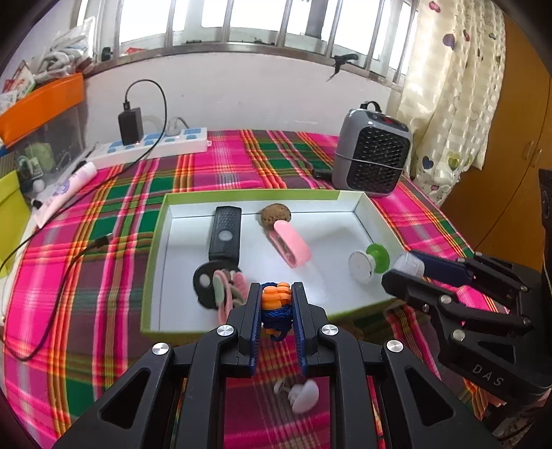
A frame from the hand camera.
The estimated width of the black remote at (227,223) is 2.6 cm.
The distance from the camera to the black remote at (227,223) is 19.8 cm.
